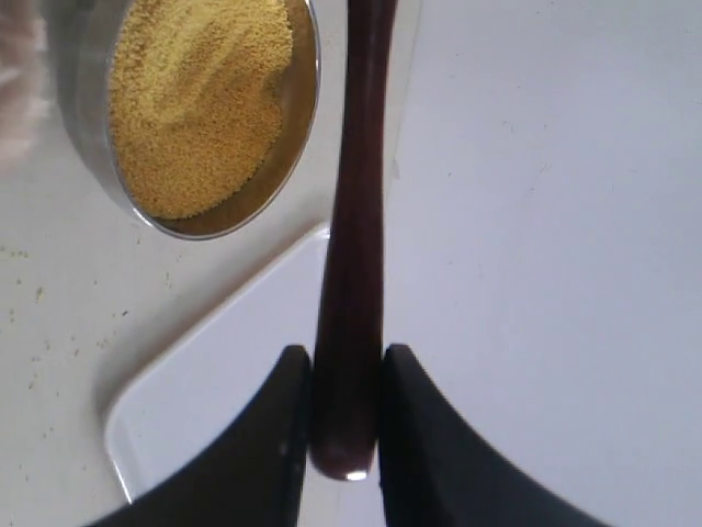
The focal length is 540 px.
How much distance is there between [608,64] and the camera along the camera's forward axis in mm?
445

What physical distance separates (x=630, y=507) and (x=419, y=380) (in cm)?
60.4

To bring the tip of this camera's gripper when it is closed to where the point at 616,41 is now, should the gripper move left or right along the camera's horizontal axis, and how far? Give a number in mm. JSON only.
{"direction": "right", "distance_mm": 215}

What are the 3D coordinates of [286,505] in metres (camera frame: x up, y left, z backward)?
(-0.033, 0.008, -0.067)

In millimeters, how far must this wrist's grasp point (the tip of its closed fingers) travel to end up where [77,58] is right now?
166

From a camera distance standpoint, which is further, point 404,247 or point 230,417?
point 404,247

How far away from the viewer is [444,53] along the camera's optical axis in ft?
1.71

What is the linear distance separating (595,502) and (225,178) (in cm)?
54.5

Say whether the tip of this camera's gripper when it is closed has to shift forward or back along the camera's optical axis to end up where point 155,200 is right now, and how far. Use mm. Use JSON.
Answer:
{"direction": "forward", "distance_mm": 139}

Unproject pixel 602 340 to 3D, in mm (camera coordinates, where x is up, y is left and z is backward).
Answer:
(-97, -245, -525)

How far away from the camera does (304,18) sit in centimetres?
28.9

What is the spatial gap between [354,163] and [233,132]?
200mm

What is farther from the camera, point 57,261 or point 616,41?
point 616,41

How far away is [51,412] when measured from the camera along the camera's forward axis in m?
0.31

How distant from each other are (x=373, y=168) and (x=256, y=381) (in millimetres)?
414

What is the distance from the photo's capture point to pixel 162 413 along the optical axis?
392 millimetres

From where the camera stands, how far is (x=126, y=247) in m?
0.32

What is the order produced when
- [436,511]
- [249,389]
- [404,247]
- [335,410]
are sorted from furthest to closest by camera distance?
1. [404,247]
2. [249,389]
3. [335,410]
4. [436,511]

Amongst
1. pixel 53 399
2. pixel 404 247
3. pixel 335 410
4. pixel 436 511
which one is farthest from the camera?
pixel 404 247

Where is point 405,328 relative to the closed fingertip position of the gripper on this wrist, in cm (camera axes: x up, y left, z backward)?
(-7.6, -7.0, -53.9)

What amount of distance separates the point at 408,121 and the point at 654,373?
1.111 ft

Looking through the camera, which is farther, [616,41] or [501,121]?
[501,121]

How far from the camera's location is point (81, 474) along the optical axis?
344mm

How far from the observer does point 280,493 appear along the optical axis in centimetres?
6.7

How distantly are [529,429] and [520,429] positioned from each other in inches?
0.40

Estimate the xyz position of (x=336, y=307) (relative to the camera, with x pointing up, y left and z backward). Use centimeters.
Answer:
(-1.4, 0.2, -10.8)

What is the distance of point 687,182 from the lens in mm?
440
